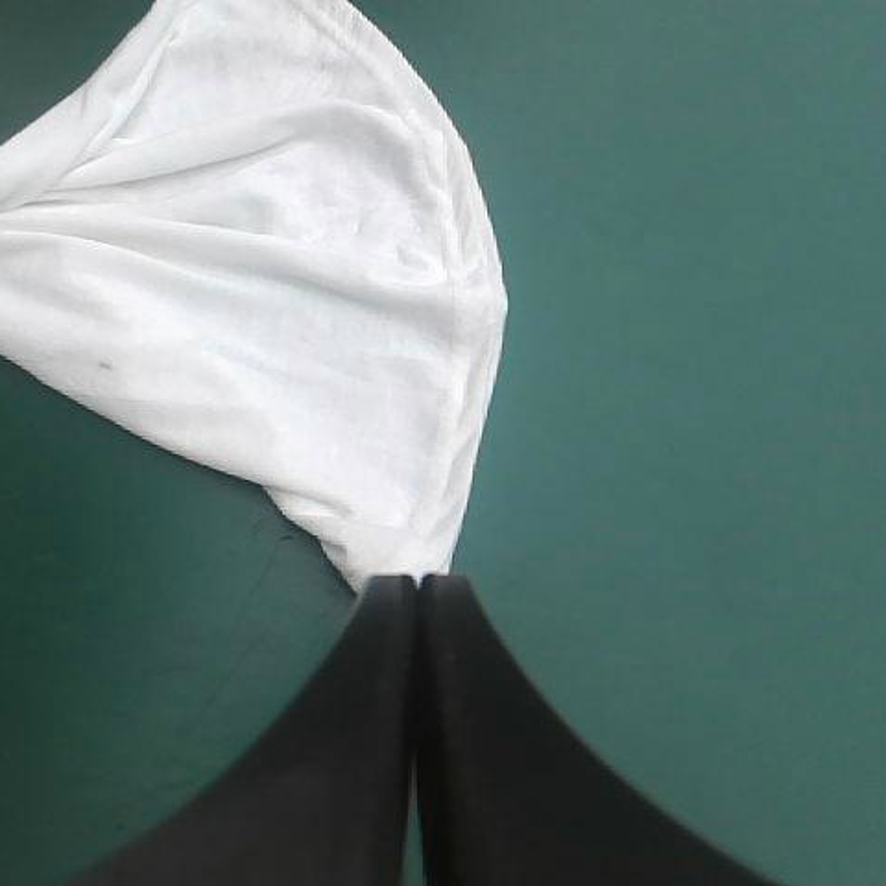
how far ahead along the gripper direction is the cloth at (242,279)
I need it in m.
Approximately 0.308 m.
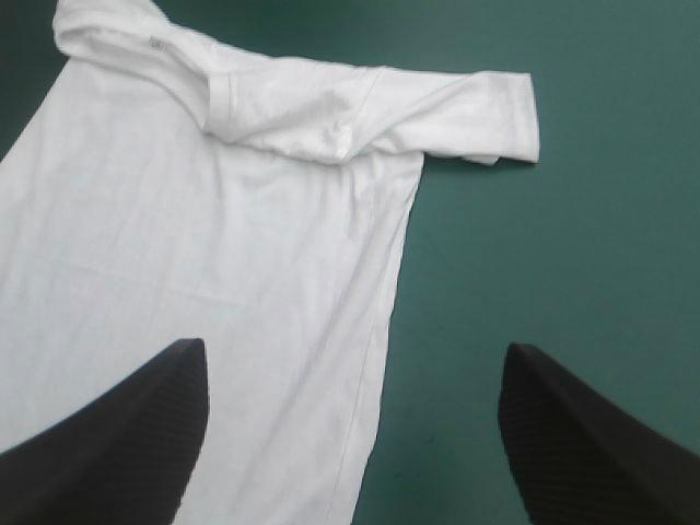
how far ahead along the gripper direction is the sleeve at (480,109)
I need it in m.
Approximately 0.376 m.
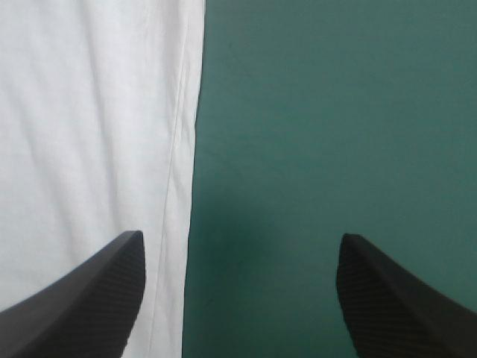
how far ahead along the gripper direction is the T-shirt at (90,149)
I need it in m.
Approximately 0.142 m.
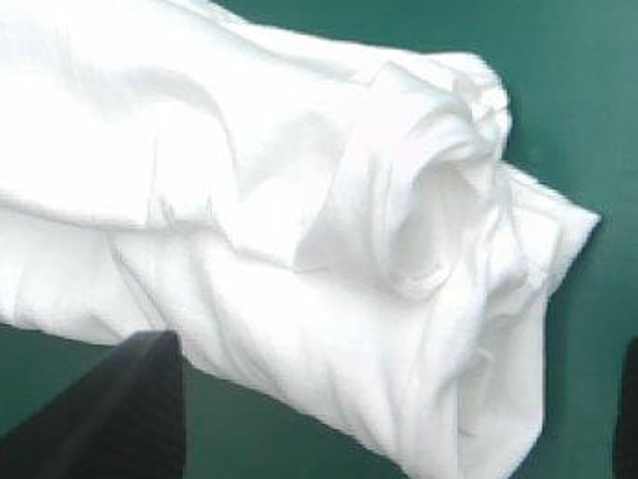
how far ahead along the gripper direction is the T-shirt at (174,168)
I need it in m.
Approximately 0.115 m.
